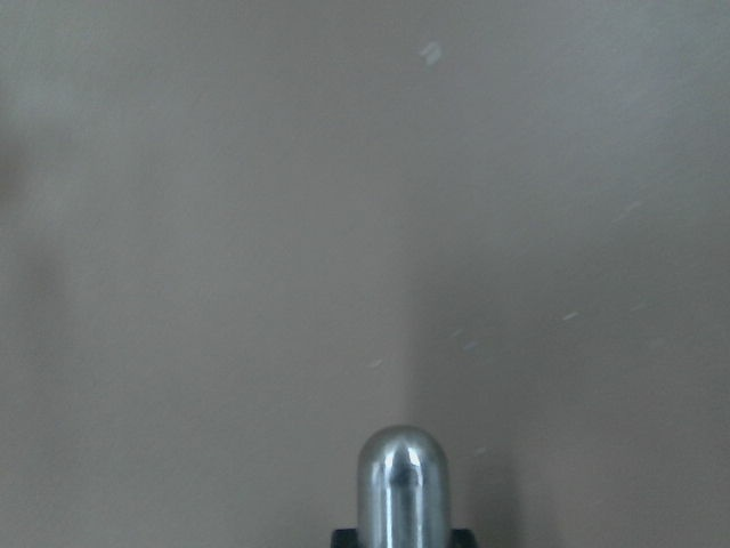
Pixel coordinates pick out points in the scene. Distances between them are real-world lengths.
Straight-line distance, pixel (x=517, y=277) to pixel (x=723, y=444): 9 cm.
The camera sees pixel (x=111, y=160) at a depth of 20 cm.
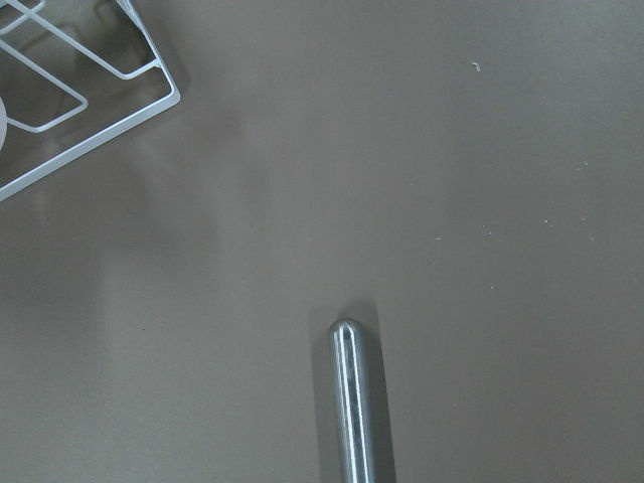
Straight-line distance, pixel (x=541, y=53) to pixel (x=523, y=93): 3 cm.
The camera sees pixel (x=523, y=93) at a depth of 33 cm.
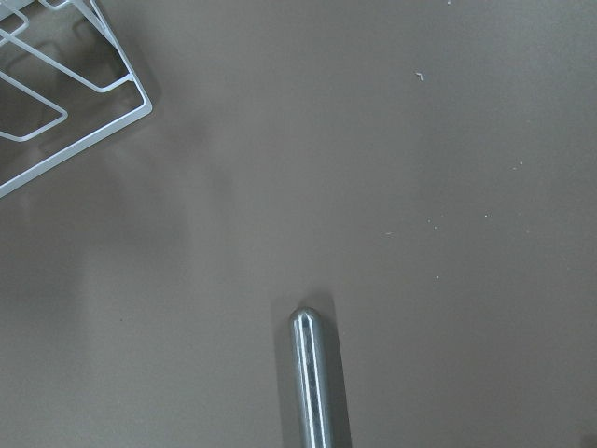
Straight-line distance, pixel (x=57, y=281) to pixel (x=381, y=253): 25 cm.
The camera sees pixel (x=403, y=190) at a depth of 33 cm.
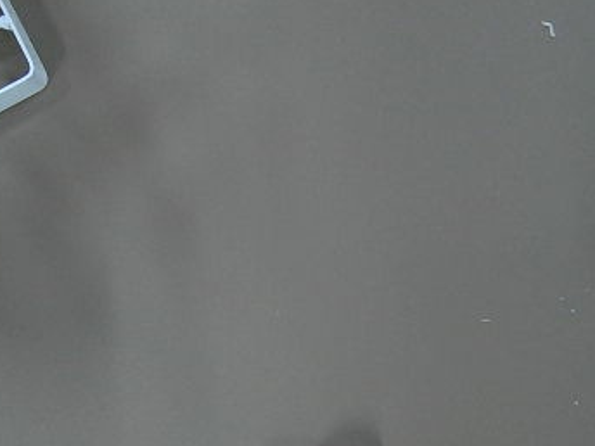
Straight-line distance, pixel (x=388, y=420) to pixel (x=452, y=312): 5 cm.
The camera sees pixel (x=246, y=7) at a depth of 35 cm.
